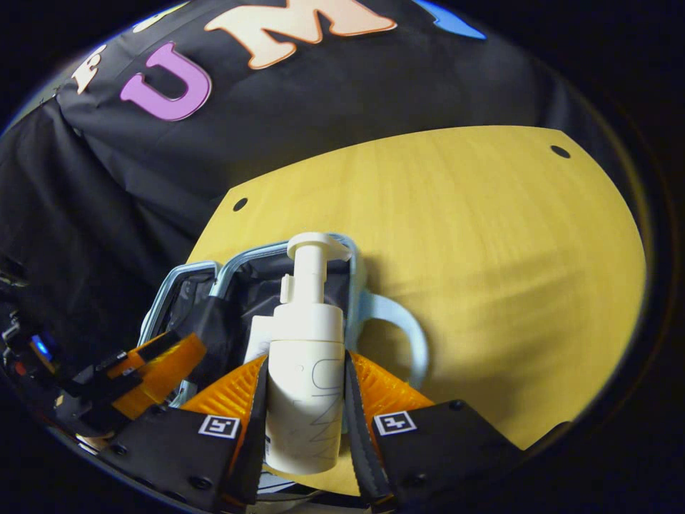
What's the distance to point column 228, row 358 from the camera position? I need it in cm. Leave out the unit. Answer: 25.9
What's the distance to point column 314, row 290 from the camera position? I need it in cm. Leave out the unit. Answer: 14.4
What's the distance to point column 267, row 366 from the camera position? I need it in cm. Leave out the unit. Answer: 11.9
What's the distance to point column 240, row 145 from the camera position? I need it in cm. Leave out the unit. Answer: 56.0
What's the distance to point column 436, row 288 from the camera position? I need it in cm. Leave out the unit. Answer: 27.7
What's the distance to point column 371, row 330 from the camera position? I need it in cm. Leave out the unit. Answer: 27.5
